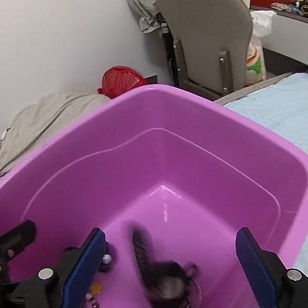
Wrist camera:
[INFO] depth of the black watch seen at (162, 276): 24.1 cm
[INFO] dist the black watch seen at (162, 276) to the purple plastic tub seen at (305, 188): 20.6 cm
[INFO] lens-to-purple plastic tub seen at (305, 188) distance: 13.8 cm
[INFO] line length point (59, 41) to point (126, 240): 102.6 cm
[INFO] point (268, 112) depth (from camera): 49.8 cm
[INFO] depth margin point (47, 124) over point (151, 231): 47.6 cm
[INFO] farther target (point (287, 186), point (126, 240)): point (126, 240)
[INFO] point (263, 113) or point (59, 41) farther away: point (59, 41)
